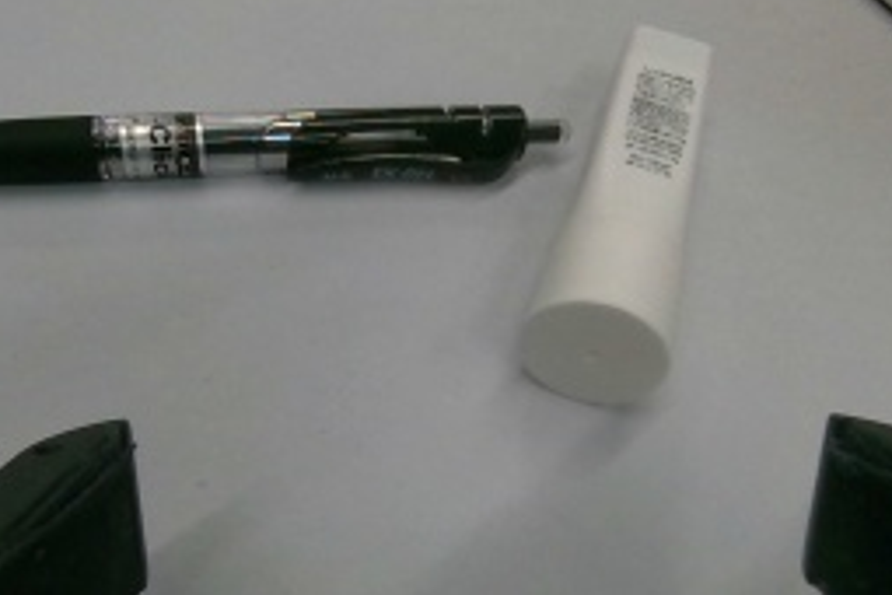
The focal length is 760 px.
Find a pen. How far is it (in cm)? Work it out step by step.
Pixel: (439, 141)
Endpoints: (171, 113), (171, 176)
Size in pixels = 176 − 113 = 63 px
True size ≈ 1.2 cm
Distance = focal length × true size ÷ size in pixels = 760 × 1.2 ÷ 63 = 14.5 cm
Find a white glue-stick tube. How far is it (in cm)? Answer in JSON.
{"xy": [599, 327], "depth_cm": 12.1}
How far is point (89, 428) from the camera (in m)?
0.084
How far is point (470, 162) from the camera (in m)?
0.157
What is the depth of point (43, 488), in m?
0.072
